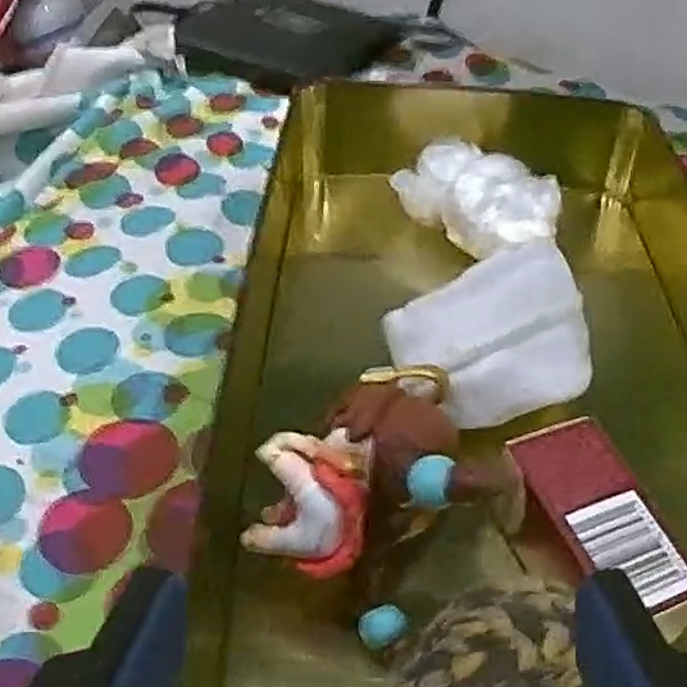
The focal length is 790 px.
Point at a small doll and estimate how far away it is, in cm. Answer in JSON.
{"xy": [365, 481], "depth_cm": 18.7}
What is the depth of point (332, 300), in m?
0.29
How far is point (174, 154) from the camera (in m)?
0.37
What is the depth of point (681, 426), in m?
0.25
